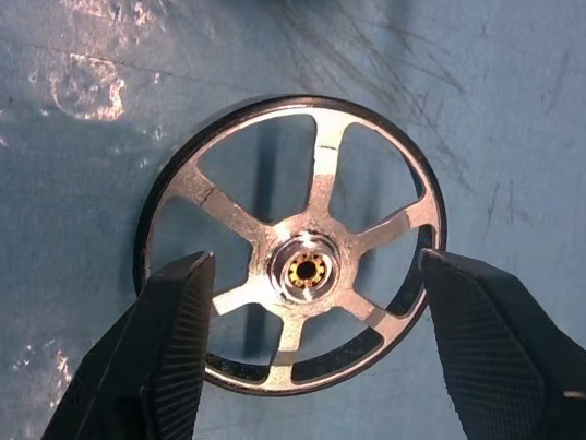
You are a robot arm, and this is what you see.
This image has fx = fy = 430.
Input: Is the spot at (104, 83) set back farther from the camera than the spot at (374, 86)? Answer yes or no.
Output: no
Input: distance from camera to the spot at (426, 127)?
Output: 7 inches
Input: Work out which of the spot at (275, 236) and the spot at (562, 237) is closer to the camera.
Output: the spot at (275, 236)
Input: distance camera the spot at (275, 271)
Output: 4 inches
